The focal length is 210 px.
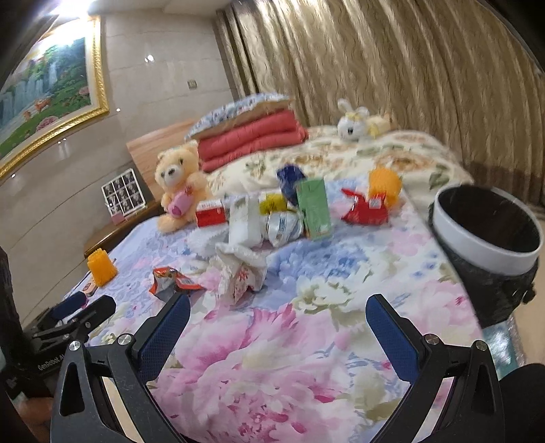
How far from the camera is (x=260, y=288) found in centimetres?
24.7

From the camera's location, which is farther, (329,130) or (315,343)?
(329,130)

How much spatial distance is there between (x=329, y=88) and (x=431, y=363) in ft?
5.837

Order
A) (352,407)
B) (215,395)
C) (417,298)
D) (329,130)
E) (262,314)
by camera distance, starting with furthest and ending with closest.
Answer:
(329,130) > (262,314) > (417,298) > (215,395) > (352,407)

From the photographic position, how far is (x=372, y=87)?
1154 mm

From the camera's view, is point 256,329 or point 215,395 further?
point 256,329

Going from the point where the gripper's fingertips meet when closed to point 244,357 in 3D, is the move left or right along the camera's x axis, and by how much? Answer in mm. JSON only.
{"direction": "left", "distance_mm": 32}

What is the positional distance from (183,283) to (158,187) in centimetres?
112.5

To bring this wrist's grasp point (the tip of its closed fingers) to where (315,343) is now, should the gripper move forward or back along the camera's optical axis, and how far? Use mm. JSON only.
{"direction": "forward", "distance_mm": 37}

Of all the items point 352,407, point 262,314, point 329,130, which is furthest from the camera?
point 329,130

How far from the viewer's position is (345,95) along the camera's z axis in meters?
1.305

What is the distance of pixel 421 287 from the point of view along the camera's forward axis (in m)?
0.175

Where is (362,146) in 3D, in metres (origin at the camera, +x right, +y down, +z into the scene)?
(0.310, -0.318, 0.670)

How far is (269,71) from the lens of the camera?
4.785 ft

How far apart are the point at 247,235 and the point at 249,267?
0.073 m

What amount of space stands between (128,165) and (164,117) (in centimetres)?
48.1

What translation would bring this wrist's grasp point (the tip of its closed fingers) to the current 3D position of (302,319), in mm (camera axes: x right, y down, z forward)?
(24, 47, 63)

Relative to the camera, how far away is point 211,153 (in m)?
1.021

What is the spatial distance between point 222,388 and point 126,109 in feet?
5.457

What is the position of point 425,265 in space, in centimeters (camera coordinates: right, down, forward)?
(17.1, 3.6, 19.7)

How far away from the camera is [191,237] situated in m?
0.339

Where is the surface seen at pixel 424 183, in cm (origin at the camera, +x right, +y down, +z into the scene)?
(36.2, -12.3, 41.1)

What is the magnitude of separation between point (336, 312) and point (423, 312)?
0.088 meters

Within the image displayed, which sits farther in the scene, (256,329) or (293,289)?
(293,289)

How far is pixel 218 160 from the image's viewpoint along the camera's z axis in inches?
40.25

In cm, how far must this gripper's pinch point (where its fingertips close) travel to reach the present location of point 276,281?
12.6

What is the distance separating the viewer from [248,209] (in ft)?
1.039
